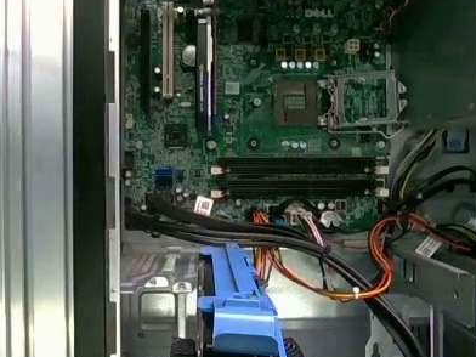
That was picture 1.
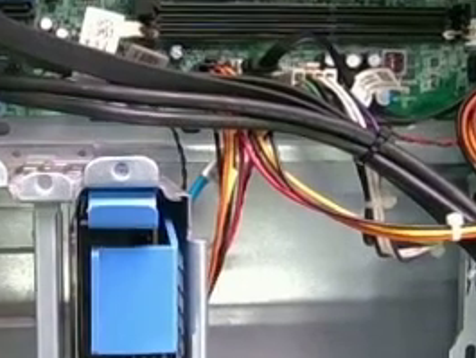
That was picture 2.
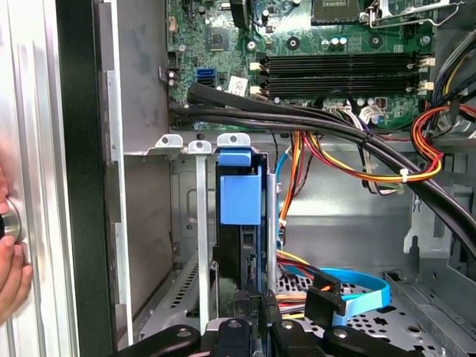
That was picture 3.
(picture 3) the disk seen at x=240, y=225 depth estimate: 0.164 meters.
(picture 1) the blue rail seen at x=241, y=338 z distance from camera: 0.128 meters.
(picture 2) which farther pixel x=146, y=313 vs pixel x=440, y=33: Pixel x=440, y=33.
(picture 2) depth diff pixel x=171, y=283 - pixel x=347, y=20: -0.144 meters.
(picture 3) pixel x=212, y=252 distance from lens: 0.168 meters.
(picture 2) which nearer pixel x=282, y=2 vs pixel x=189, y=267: Pixel x=189, y=267.
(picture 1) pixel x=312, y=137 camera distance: 0.448 meters.
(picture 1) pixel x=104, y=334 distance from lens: 0.284 meters.
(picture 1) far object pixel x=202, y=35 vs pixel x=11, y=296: Pixel x=11, y=296.
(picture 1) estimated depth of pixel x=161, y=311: 0.455 meters.
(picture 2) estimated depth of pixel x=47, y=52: 0.232 meters.
